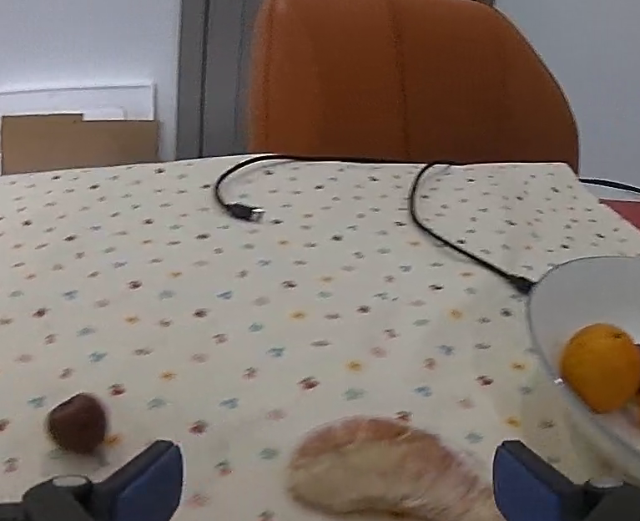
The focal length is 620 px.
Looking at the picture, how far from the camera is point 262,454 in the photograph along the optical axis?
0.239m

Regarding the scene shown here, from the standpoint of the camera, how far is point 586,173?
1.309m

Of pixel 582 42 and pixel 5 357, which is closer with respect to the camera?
pixel 5 357

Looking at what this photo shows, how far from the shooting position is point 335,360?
0.964 feet

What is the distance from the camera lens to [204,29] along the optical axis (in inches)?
60.38

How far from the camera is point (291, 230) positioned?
1.373 ft

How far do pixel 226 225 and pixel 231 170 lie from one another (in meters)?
0.078

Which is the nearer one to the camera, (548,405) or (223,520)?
(223,520)

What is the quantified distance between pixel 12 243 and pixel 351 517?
0.286 metres

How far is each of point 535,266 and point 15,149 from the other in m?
1.482

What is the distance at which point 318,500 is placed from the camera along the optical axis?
0.215 m

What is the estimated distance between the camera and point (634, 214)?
538 mm

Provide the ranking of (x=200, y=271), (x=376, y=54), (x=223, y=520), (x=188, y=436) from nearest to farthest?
(x=223, y=520) → (x=188, y=436) → (x=200, y=271) → (x=376, y=54)

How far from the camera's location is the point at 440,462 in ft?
0.723

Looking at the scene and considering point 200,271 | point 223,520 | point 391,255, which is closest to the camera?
point 223,520

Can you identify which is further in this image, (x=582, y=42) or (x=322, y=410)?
(x=582, y=42)

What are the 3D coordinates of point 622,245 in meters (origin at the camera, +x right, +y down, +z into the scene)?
(0.242, -0.015, 0.458)

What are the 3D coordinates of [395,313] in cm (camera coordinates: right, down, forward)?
(4.1, 2.9, 33.7)

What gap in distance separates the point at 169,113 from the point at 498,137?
3.640 ft

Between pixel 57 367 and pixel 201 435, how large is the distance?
83 mm

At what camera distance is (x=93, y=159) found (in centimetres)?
156.1

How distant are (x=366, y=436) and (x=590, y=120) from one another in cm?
127.2

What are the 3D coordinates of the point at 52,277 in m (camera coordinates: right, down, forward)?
(-0.155, 0.008, 0.338)
